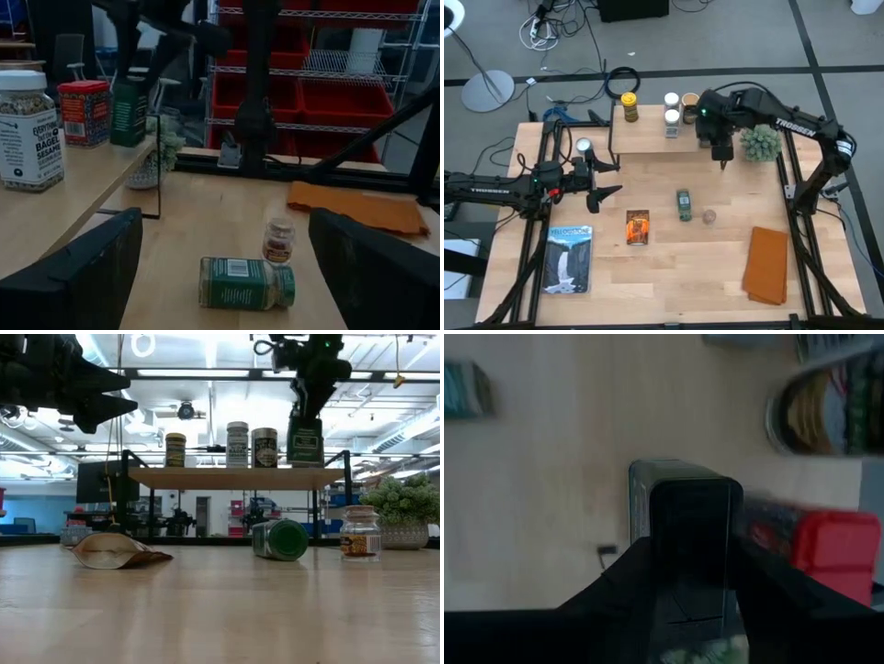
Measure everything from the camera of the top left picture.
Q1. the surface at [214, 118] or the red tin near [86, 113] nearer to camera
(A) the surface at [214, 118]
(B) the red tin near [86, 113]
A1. (B) the red tin near [86, 113]

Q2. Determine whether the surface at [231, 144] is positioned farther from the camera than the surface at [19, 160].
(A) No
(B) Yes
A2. (B) Yes

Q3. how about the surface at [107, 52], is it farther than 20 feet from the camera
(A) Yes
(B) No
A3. (B) No

